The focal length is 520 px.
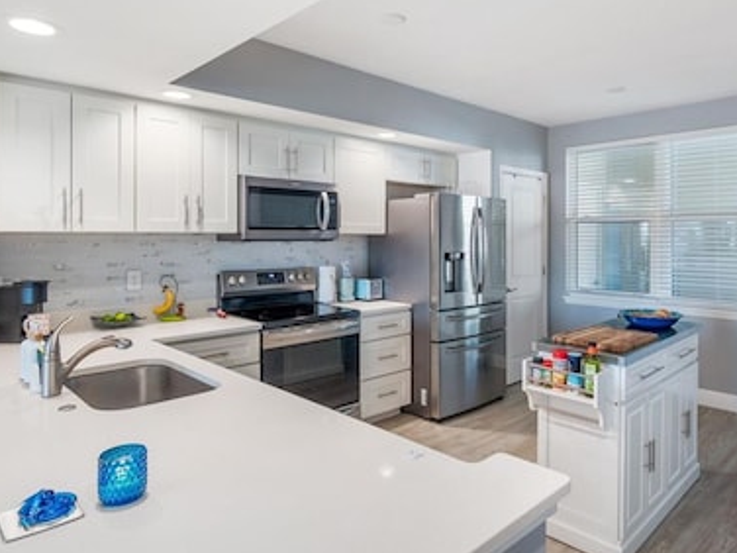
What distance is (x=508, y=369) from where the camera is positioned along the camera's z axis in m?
4.76

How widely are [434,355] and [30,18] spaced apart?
2972 mm

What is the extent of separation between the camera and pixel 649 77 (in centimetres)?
336

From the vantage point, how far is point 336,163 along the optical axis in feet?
12.5

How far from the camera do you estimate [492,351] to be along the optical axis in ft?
13.9

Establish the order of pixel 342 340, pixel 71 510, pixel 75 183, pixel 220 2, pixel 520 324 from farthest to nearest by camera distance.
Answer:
1. pixel 520 324
2. pixel 342 340
3. pixel 75 183
4. pixel 220 2
5. pixel 71 510

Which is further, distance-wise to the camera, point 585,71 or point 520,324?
point 520,324

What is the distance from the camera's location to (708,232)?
402cm

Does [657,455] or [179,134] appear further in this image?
[179,134]

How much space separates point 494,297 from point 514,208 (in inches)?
39.8

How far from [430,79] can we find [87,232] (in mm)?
2382

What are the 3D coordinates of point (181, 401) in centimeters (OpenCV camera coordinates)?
(-59, 39, 181)

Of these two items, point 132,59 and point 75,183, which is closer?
point 132,59

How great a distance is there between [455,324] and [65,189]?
2.60 meters

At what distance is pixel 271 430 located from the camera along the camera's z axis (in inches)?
59.4

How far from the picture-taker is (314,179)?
3.67 meters

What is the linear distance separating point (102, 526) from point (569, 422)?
195cm

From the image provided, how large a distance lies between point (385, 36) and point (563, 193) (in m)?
2.86

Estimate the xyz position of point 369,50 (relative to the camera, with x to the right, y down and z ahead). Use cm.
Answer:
(2, -141, 312)

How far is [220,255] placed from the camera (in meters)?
3.65

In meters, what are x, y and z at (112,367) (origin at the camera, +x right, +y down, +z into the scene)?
(-1.05, 0.37, 2.35)

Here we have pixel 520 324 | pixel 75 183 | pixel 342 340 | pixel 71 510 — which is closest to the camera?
pixel 71 510

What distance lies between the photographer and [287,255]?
3955 millimetres
